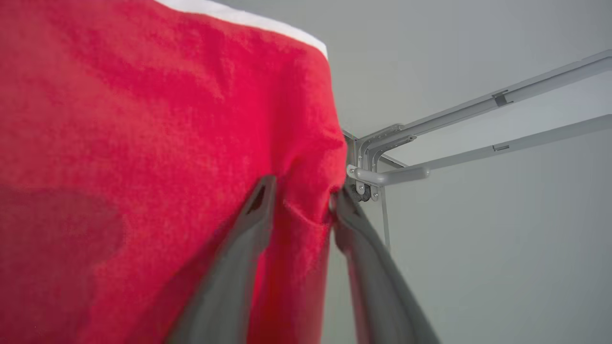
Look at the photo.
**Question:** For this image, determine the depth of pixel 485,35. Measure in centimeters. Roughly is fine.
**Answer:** approx. 36 centimeters

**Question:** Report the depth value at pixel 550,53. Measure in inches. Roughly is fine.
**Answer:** approx. 14 inches

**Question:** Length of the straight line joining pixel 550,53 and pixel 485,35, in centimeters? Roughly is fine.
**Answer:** approx. 12 centimeters

